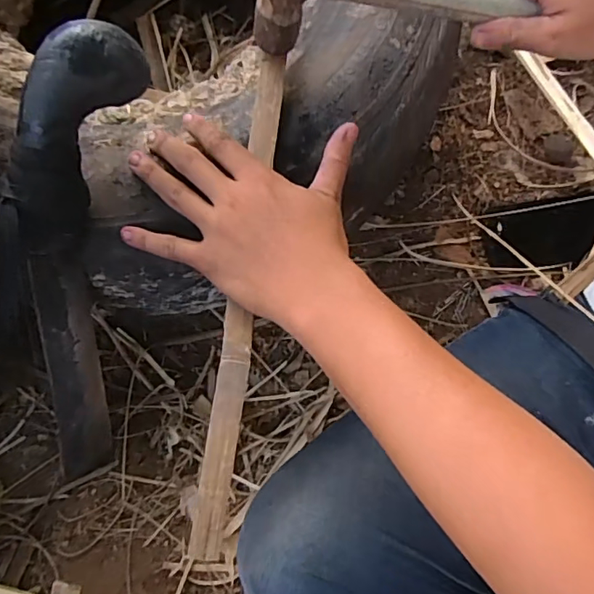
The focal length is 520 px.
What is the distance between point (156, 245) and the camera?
349 mm

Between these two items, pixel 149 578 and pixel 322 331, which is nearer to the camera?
pixel 322 331

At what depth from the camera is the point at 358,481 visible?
14.27 inches

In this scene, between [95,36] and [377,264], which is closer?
[95,36]

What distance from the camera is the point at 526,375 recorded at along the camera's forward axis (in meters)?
0.393

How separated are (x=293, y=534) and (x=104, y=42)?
31.8cm

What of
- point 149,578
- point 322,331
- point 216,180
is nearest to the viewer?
point 322,331

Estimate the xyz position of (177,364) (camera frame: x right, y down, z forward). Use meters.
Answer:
(-0.123, 0.070, 0.542)

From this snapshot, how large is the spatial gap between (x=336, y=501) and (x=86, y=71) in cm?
30.5

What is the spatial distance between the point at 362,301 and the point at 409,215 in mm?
331

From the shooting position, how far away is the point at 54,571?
0.477 m

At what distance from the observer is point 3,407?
52.6 centimetres

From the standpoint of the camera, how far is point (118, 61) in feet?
0.965

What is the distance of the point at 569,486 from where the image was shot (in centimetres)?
21.5

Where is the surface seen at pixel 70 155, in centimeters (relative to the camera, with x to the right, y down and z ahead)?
(-13.3, -8.3, 31.4)

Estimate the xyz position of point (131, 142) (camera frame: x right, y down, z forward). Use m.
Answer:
(-0.117, -0.110, 0.379)

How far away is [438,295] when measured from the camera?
21.87 inches

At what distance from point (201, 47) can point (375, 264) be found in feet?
1.088

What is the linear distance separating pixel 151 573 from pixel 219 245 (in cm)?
33.6

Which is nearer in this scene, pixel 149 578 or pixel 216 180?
pixel 216 180

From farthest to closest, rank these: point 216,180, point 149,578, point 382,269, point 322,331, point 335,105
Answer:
1. point 382,269
2. point 149,578
3. point 335,105
4. point 216,180
5. point 322,331

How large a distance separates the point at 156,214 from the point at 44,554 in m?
0.345

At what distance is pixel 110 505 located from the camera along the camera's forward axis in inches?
19.55
